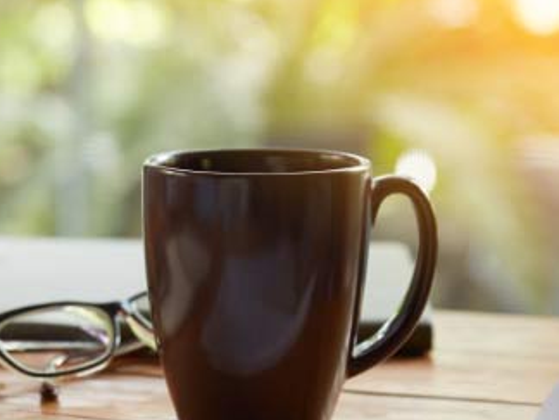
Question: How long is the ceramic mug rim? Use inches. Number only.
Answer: 3.5

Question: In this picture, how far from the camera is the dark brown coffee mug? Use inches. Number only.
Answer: 27.6

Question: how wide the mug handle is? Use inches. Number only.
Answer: 1.3

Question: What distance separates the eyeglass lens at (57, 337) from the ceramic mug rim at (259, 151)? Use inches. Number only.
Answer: 6.1

